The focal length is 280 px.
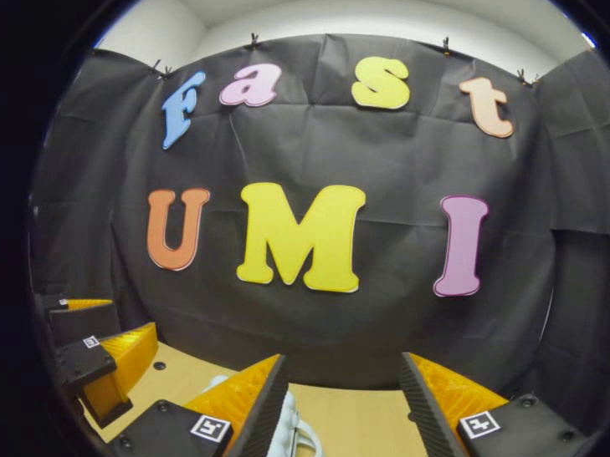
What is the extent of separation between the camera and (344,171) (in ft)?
2.438

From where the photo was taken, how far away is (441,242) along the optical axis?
652mm

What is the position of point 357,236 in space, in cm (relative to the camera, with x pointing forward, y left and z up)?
(71.5, -14.5, -2.6)

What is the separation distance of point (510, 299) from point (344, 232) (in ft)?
1.974

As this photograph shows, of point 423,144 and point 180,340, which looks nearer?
point 423,144

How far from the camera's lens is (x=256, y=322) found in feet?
2.506

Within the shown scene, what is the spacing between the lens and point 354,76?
770mm

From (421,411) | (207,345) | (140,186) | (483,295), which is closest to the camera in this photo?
(421,411)

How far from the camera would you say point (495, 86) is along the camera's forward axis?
2.228 feet

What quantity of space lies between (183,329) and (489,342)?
1085mm

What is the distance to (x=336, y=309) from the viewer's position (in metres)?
0.708

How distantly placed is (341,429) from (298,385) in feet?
0.854

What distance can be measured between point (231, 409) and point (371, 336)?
0.698 meters

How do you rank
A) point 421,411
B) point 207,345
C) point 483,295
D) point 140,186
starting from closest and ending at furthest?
point 421,411
point 483,295
point 207,345
point 140,186

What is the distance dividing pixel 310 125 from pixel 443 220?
517 mm

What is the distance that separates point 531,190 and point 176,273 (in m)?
1.317

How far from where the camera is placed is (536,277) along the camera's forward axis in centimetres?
62.1

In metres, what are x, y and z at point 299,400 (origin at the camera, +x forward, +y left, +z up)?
(0.630, 0.041, -0.577)

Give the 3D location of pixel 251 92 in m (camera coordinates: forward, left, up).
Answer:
(0.834, 0.215, 0.567)

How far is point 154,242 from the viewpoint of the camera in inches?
35.51

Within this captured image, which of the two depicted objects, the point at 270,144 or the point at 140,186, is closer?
the point at 270,144

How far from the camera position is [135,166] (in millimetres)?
970
